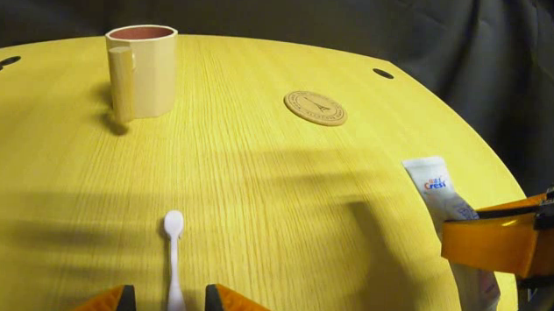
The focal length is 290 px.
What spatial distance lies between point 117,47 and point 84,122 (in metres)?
0.109

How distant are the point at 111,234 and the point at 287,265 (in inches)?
4.89

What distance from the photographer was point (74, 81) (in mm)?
308

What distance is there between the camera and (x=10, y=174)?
16.1 cm

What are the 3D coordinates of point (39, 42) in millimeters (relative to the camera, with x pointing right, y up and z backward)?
(-506, 319, -425)

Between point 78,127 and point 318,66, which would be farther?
point 318,66

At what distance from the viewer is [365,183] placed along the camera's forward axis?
276 millimetres

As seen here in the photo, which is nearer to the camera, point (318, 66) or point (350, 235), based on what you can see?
point (350, 235)

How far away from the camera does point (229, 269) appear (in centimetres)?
16.7

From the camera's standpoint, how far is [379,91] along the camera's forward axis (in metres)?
0.507

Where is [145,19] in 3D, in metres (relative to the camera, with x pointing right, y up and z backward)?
(-0.251, 0.341, -0.493)

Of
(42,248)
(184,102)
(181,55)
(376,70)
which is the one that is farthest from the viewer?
(376,70)

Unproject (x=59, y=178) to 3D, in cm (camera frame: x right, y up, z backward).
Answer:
(-17.5, -2.1, -17.8)

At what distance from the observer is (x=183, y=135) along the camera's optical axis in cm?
26.3

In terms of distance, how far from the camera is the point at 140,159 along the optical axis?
22.2 centimetres

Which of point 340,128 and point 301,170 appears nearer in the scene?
point 301,170

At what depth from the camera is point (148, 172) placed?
8.39 inches

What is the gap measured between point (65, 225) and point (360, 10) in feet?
2.463

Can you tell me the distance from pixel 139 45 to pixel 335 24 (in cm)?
55.5

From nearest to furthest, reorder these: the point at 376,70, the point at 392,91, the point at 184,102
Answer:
1. the point at 184,102
2. the point at 392,91
3. the point at 376,70

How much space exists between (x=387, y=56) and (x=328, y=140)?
23.42 inches

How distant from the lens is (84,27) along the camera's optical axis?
452 mm

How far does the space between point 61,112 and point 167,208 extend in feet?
0.655
